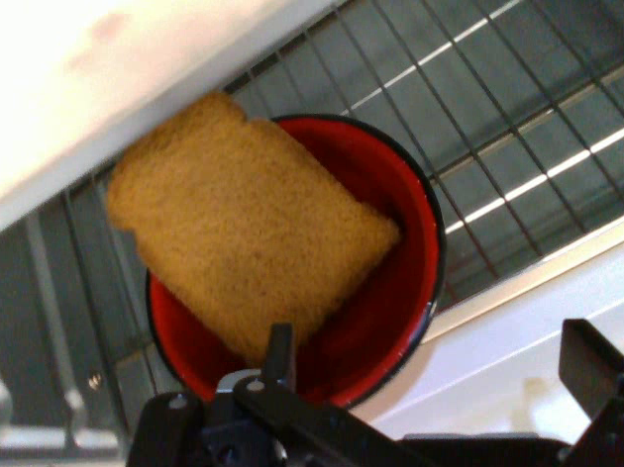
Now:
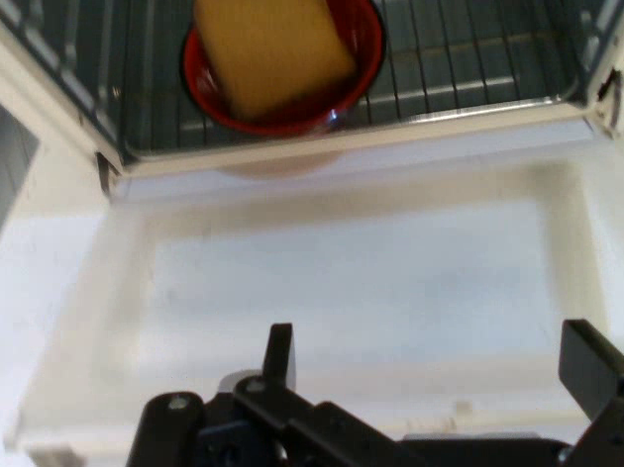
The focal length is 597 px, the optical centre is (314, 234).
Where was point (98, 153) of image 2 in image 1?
out of view
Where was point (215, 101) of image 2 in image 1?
[220, 367]
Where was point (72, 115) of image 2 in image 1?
out of view
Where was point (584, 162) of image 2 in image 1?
out of view
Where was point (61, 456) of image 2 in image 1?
out of view
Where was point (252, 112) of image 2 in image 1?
hidden
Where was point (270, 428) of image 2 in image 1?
on the gripper
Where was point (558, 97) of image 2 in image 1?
out of view
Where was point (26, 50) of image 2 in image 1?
out of view
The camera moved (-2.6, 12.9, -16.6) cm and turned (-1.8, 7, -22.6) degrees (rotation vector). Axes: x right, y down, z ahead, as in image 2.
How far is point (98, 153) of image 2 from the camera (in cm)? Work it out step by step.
Match in image 1: out of view, so can't triangulate
Estimated depth ~ 47.8 cm
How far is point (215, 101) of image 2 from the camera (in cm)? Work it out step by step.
Match in image 1: (220, 367)
Lens distortion: small
With the camera's turn undone = (220, 367) rotated by (1.8, -7, 22.6) degrees = (104, 290)
Disparity in y = 290 - 101 = 189 px
Pixels from centre = 290 - 234 = 56 px
Depth = (focal length * move down - pixels from centre * move ahead) / disparity = (597 * 12.9 - 56 * (-16.6)) / 189 = (7701.3 - (-929.6)) / 189 = 8630.9 / 189 = 45.7 cm
